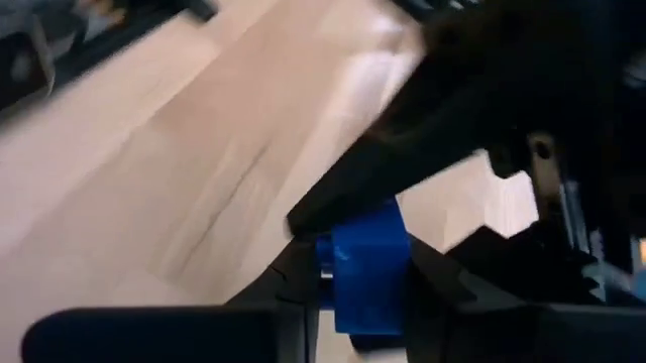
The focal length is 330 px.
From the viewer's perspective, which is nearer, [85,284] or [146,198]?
[85,284]

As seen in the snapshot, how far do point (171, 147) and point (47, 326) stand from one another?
0.595 ft

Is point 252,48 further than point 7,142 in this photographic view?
Yes

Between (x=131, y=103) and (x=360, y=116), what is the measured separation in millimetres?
186

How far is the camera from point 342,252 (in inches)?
3.18

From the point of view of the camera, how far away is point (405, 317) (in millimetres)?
83

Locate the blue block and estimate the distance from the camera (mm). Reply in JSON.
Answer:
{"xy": [368, 264], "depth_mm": 81}

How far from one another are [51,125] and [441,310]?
0.692 feet

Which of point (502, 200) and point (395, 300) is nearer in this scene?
point (395, 300)

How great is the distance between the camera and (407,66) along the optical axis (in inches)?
15.64

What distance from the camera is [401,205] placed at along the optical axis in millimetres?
274

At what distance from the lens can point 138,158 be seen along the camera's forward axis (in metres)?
0.189

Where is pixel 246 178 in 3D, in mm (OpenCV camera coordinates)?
(-51, -3, 216)

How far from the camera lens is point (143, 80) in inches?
8.49

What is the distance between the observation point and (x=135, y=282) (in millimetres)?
158

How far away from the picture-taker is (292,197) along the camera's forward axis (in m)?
0.226

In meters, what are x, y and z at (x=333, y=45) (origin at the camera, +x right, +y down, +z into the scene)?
(0.009, -0.145, 0.344)

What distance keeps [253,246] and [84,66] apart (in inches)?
6.00
